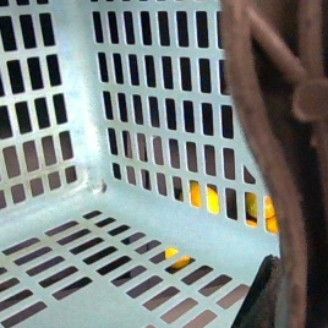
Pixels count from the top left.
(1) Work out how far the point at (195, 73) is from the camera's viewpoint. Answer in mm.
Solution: 283 millimeters.
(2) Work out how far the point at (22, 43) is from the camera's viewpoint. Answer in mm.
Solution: 317 millimeters.
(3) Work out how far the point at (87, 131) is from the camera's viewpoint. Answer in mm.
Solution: 359 millimeters.
